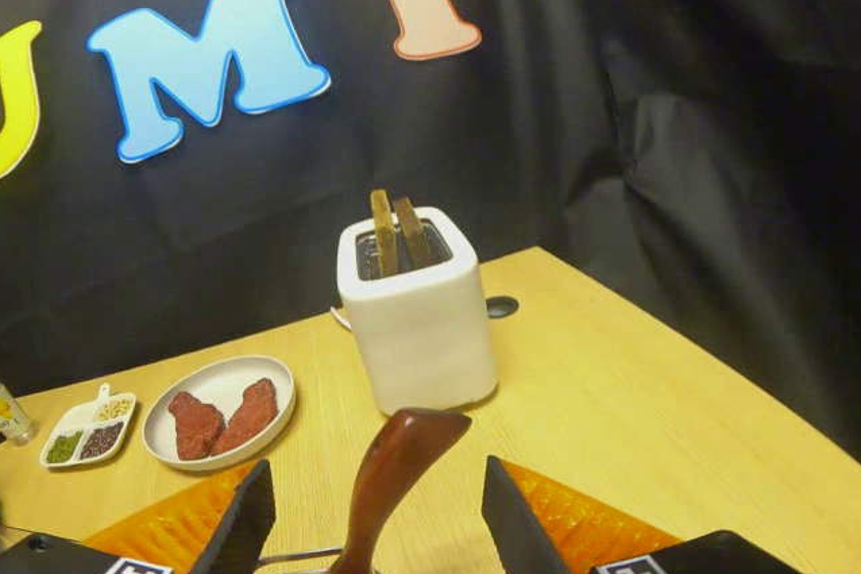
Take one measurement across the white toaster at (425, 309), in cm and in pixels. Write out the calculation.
Real size ≈ 11.3 cm
Edge pixels: (349, 324), (484, 298)
Size in pixels = √((484 − 349)² + (324 − 298)²) = 137 px
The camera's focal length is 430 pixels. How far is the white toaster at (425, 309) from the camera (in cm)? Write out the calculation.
Distance from the camera = focal length × real size ÷ size in pixels = 430 × 11.3 ÷ 137 = 35.5 cm
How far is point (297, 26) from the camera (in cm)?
56.3
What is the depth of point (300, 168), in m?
0.644
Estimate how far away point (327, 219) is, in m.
0.681
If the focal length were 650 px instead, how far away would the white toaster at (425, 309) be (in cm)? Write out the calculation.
Distance from the camera = focal length × real size ÷ size in pixels = 650 × 11.3 ÷ 137 = 53.6 cm
